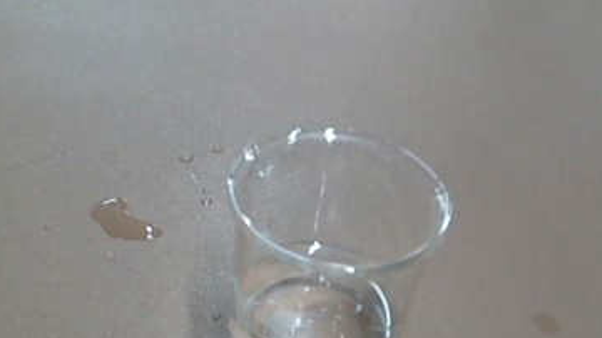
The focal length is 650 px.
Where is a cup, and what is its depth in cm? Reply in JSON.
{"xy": [340, 211], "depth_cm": 23.5}
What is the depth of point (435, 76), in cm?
32.6
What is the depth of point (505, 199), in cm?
25.1
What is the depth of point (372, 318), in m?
0.20
